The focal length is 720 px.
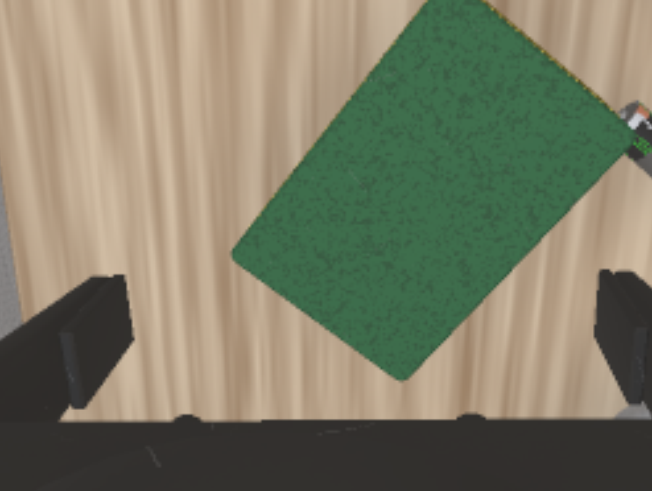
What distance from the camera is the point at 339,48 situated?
218 mm

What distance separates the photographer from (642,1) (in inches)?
7.75

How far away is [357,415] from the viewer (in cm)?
26.9

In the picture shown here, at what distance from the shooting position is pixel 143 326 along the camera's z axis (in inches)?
10.60

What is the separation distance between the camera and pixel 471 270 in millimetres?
196
